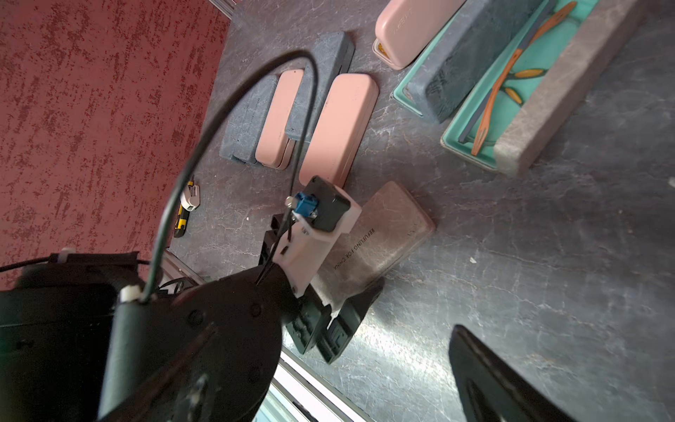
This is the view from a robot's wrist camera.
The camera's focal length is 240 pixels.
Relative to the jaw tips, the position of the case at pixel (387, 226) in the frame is higher.
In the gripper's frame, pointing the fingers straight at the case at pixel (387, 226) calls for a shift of 58mm right and 47mm down.
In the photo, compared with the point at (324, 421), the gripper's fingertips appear higher.
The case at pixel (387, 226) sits 180mm from the gripper's fingertips.
